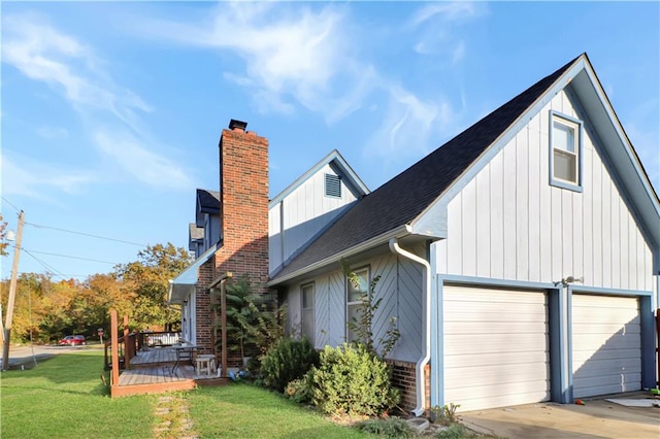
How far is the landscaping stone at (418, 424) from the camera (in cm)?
536.3
